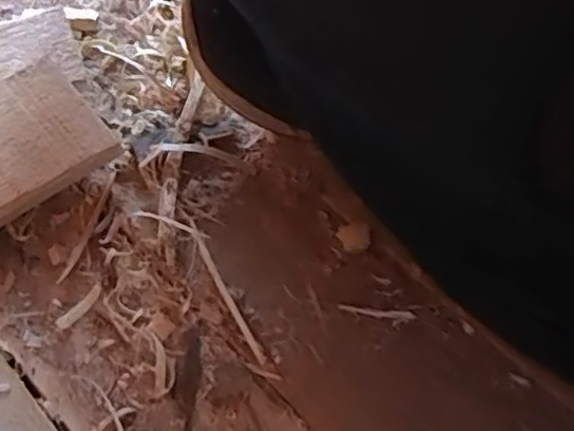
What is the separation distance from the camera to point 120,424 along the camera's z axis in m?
0.240

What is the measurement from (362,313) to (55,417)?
13.3 cm

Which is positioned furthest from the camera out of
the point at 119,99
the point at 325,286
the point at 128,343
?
the point at 119,99

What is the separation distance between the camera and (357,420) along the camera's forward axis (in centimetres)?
26.7

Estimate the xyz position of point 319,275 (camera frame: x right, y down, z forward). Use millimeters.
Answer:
(13, 26, 297)

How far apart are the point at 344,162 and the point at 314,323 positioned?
0.069 m

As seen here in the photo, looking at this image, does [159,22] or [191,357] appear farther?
[159,22]

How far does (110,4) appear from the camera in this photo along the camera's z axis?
0.371 m

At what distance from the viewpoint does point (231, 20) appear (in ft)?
0.981

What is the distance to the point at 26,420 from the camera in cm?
23.6

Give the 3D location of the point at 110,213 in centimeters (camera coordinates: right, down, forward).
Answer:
(-8.0, -0.1, 29.2)

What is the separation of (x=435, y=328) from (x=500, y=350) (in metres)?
0.026

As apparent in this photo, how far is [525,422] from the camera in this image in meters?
0.279

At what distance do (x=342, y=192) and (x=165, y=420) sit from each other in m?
0.137

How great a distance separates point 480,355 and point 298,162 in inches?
4.59

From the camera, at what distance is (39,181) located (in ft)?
0.891

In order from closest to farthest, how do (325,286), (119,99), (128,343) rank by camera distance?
1. (128,343)
2. (325,286)
3. (119,99)

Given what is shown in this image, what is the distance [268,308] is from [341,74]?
0.098m

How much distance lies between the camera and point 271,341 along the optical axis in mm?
272

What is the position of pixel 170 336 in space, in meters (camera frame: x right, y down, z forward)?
(-0.048, 0.050, 0.268)

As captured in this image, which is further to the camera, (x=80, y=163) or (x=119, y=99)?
(x=119, y=99)

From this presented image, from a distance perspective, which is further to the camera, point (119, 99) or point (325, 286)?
point (119, 99)

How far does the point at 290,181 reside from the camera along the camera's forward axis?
0.323m
